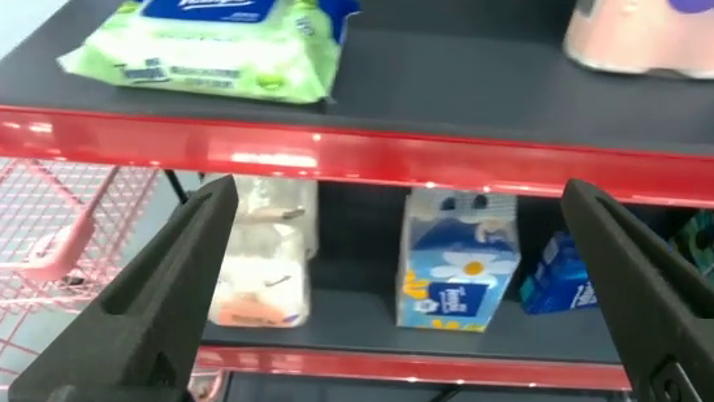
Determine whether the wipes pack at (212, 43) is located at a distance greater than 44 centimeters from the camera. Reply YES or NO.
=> NO
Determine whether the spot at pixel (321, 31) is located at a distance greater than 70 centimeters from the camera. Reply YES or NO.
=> NO
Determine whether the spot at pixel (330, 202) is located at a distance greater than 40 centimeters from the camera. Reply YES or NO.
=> YES
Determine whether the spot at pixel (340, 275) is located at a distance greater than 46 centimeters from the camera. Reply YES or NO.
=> YES
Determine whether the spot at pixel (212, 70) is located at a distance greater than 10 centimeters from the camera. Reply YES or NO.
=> YES
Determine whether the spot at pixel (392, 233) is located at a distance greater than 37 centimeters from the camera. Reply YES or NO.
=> YES
